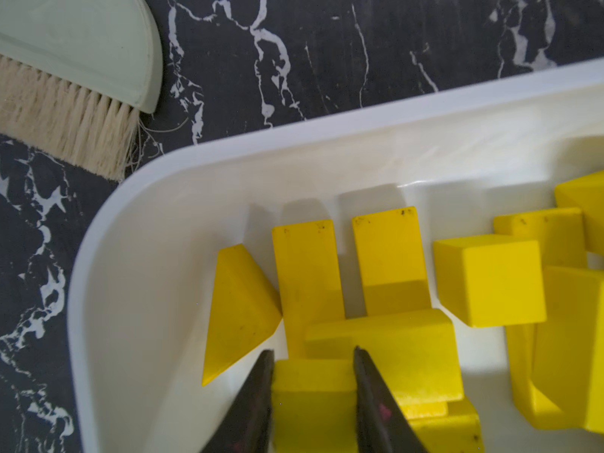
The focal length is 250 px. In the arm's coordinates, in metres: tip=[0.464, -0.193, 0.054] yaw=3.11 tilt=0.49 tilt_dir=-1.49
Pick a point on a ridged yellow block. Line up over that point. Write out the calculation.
Ridged yellow block: pixel (304, 242)
Where the gripper would land: (316, 364)
Gap right in the picture ≈ -0.006 m
Gap up in the picture ≈ 0.041 m
Picture right, in the arm's axes = (cos(yaw), sin(yaw)) = (cos(3.11), sin(3.11)) = (-1.000, 0.032)
Picture up, in the arm's axes = (-sin(yaw), cos(yaw)) = (-0.032, -1.000)
Move = gap right × picture right + gap up × picture up = -0.006 × (-1.000, 0.032) + 0.041 × (-0.032, -1.000) = (0.005, -0.041) m
Goal = tip + move = (0.464, -0.193) + (0.005, -0.041) = (0.469, -0.234) m
Length of the move = √(0.005² + (-0.041)²) = 0.041 m
Lined up before moving (within 0.02 m)? 0.041 ≥ 0.02, so no
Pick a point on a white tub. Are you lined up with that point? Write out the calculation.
White tub: pixel (543, 120)
Where the gripper would land: (316, 364)
Gap right in the picture ≈ 0.070 m
Gap up in the picture ≈ 0.077 m
Picture right, in the arm's axes = (cos(yaw), sin(yaw)) = (cos(3.11), sin(3.11)) = (-1.000, 0.032)
Picture up, in the arm's axes = (-sin(yaw), cos(yaw)) = (-0.032, -1.000)
Move = gap right × picture right + gap up × picture up = 0.070 × (-1.000, 0.032) + 0.077 × (-0.032, -1.000) = (-0.072, -0.075) m
Goal = tip + move = (0.464, -0.193) + (-0.072, -0.075) = (0.392, -0.268) m
Length of the move = √((-0.072)² + (-0.075)²) = 0.104 m
Lined up (within 0.02 m)? 0.104 ≥ 0.02, so no
